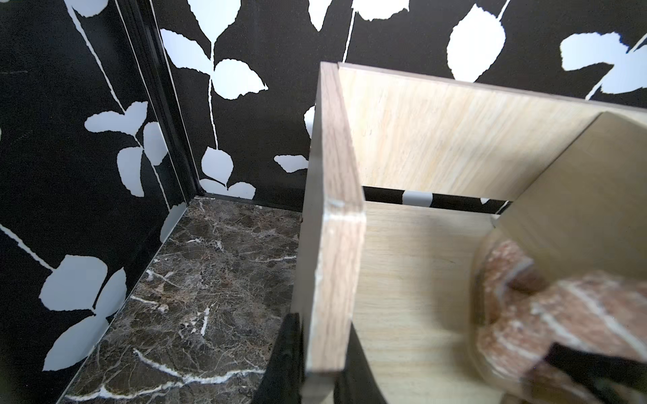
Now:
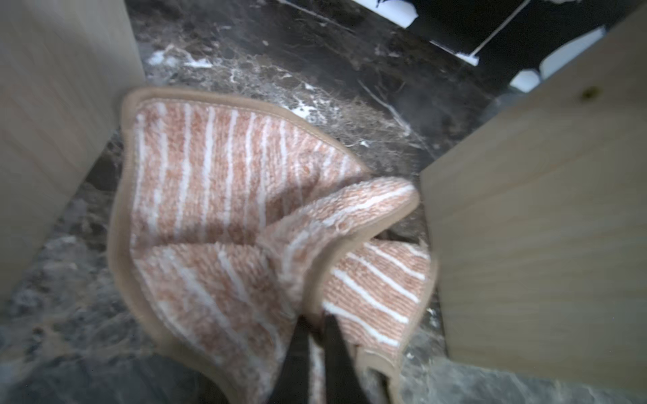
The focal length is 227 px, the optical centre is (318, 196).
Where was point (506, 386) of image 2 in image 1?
out of view
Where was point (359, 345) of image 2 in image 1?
out of view
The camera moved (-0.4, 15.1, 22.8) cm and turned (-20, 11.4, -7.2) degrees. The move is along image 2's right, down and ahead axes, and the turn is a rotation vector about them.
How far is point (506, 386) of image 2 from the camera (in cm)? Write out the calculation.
Match in image 1: out of view, so can't triangulate
Depth ≈ 16.7 cm
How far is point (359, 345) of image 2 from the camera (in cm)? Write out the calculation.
Match in image 1: out of view, so can't triangulate
Depth ≈ 11.6 cm
